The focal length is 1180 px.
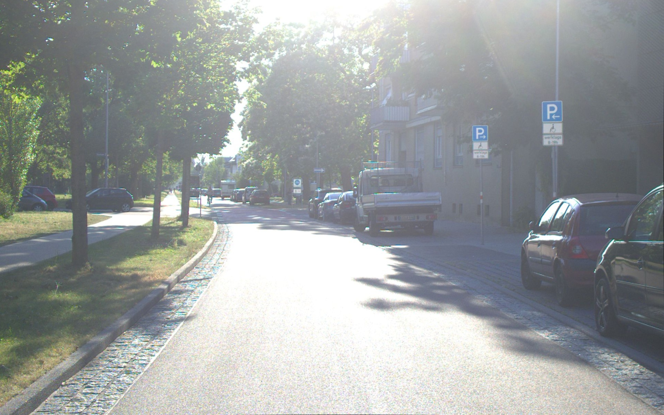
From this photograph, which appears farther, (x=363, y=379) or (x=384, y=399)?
(x=363, y=379)

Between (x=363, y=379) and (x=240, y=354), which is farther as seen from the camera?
(x=240, y=354)

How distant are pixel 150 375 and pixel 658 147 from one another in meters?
27.6

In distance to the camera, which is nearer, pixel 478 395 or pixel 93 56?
pixel 478 395

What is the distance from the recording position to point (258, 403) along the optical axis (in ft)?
30.0

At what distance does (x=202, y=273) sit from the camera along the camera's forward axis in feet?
69.3

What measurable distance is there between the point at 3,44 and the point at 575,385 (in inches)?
501

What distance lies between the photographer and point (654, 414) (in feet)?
29.4

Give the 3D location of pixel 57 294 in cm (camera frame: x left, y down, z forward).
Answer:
(380, 127, 1652)

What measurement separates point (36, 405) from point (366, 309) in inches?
277

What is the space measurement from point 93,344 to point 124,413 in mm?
3160

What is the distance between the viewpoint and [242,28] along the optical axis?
96.0 feet

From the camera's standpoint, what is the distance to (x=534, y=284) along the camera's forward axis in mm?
17800

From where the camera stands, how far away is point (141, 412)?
29.3ft

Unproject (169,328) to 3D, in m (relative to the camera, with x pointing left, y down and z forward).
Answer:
(1.88, 1.45, 13.84)

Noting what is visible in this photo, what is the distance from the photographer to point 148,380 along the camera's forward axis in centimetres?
1024

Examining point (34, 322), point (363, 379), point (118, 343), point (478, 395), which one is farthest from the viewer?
point (34, 322)

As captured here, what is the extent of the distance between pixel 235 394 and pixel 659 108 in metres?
27.9

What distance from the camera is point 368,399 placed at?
9.25 meters

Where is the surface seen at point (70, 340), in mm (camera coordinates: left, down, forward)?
(2685, 1404, 12257)

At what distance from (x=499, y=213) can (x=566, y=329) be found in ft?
103

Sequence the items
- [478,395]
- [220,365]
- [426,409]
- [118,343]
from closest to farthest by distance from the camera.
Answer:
[426,409] < [478,395] < [220,365] < [118,343]

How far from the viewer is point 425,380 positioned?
10.0 m
